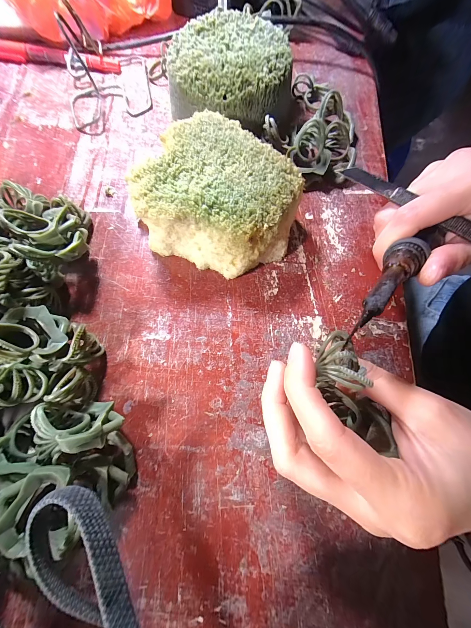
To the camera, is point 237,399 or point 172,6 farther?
point 172,6

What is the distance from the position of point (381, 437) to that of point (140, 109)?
1.075ft

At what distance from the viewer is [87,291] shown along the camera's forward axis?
0.586 ft

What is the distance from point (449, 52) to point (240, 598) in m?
0.752

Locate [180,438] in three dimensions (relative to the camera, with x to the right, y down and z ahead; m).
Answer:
(-0.035, 0.079, 0.150)

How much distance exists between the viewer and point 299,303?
0.579 ft

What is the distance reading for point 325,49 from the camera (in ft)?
0.844

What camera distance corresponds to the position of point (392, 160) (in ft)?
1.907

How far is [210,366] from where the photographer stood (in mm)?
163

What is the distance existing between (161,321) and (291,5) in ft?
1.115

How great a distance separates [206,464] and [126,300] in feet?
0.409

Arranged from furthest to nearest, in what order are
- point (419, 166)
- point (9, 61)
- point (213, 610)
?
point (419, 166), point (9, 61), point (213, 610)

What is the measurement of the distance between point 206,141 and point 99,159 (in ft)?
0.379

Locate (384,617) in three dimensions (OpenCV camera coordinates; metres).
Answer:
(0.079, 0.161, 0.126)

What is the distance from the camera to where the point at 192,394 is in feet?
0.518

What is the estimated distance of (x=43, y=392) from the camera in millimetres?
134

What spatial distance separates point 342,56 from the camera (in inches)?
10.04

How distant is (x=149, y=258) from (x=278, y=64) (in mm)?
185

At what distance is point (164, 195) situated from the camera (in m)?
0.152

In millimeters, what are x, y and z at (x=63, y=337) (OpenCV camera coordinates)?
(-105, 15, 144)

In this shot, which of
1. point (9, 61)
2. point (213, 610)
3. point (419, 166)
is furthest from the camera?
point (419, 166)

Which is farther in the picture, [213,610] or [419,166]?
[419,166]
